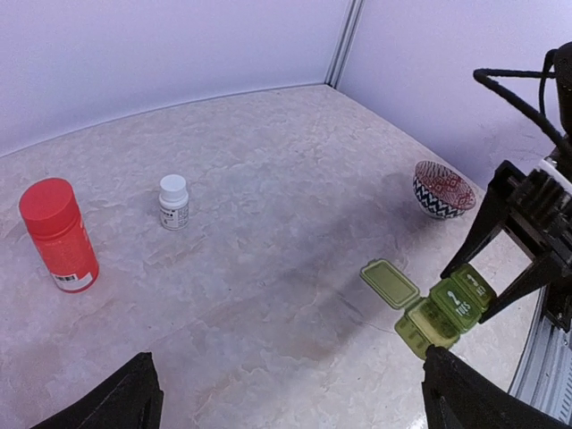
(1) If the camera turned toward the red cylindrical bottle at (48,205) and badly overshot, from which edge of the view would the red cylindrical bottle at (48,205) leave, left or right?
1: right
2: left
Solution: 1
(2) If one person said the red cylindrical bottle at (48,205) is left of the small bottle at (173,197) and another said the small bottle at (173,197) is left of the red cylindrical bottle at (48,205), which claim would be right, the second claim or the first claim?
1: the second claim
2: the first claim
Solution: 2
